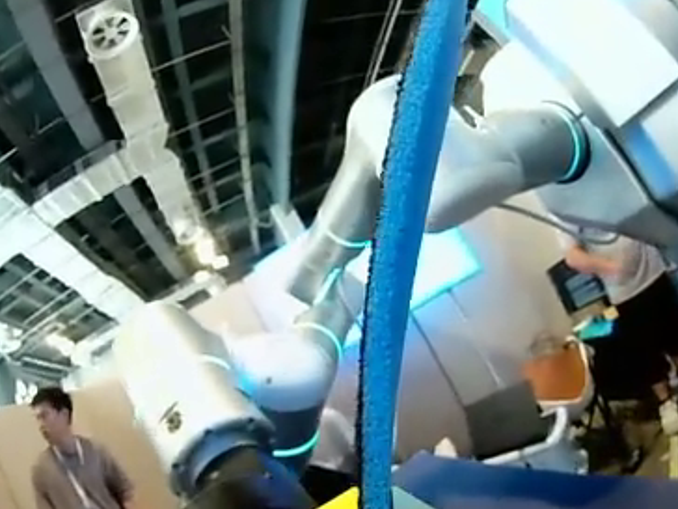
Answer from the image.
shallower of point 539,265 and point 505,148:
Point 505,148
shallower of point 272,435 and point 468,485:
Point 272,435
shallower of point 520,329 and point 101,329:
Point 520,329
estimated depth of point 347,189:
49.2 centimeters
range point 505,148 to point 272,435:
39.5 centimeters
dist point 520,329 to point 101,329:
637.0 centimeters
